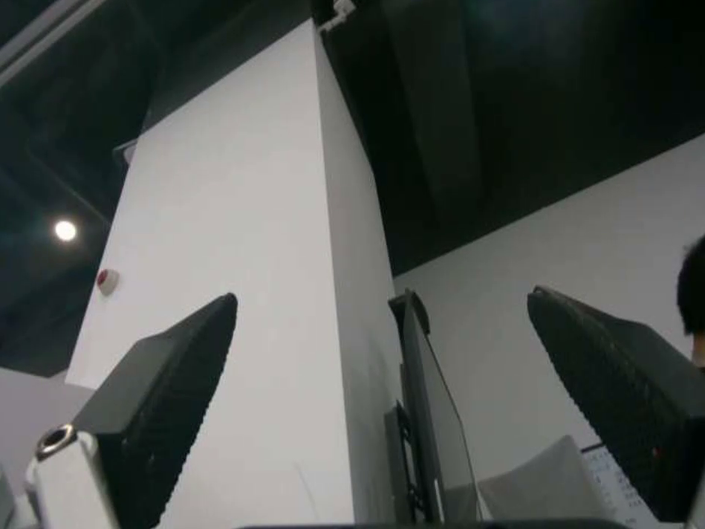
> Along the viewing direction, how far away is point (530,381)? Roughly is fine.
Point (530,381) sits about 249 cm away.
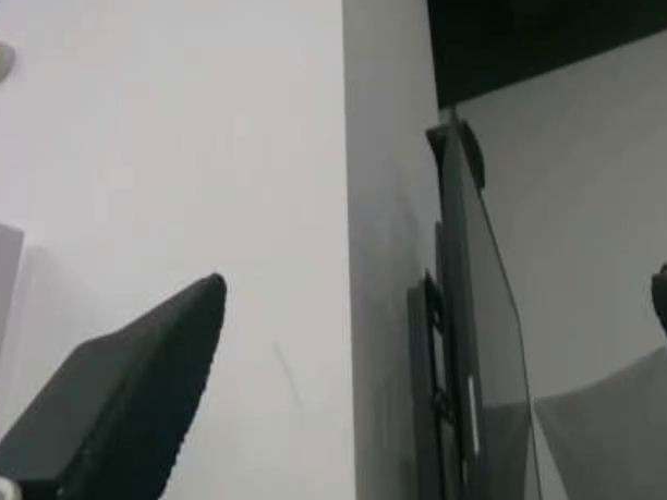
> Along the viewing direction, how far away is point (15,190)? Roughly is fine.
Point (15,190) sits about 136 cm away.
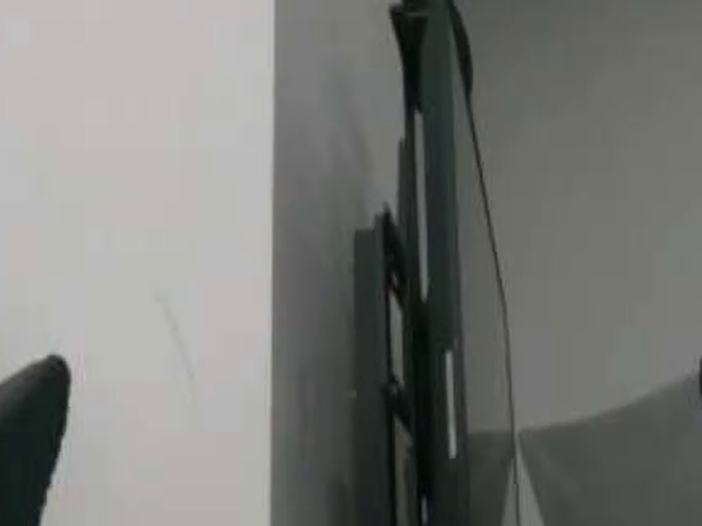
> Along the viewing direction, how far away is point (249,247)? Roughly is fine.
Point (249,247) sits about 87 cm away.
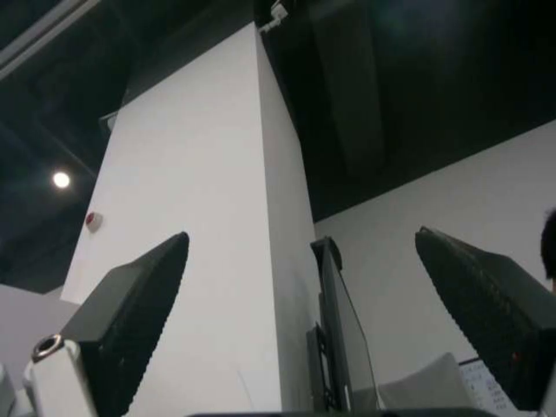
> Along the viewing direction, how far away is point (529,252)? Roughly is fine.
Point (529,252) sits about 230 cm away.
